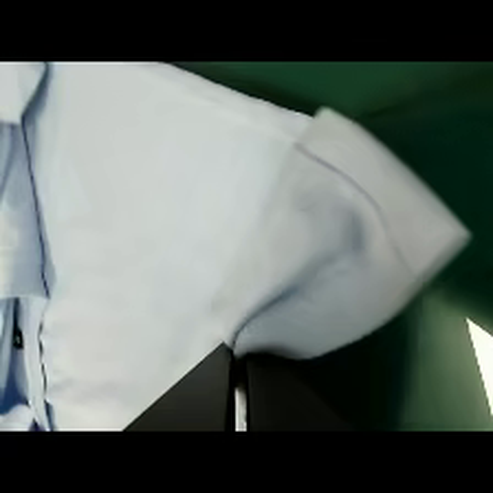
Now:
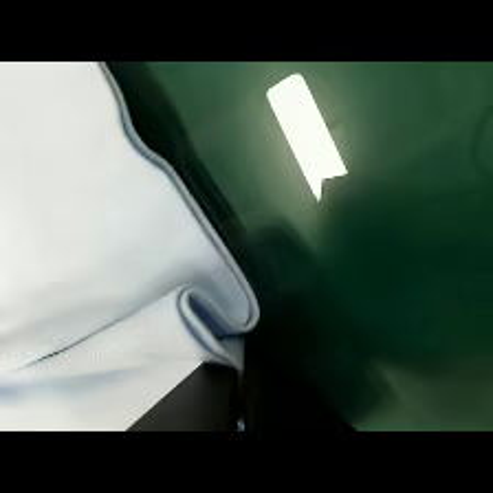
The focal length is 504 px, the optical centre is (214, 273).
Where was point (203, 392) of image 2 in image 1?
on the gripper
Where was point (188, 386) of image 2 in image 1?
on the gripper
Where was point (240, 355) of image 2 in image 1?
on the gripper
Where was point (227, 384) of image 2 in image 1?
on the gripper
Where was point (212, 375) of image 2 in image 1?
on the gripper
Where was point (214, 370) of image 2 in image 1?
on the gripper
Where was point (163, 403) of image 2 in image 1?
on the gripper
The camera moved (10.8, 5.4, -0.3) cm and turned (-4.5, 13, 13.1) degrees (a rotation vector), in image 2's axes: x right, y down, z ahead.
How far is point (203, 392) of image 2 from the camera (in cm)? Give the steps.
In image 1: it moves with the camera, so can't triangulate
Depth by eye ~ 12.2 cm
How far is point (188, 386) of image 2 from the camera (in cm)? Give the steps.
In image 1: it moves with the camera, so can't triangulate
Depth by eye ~ 12.7 cm
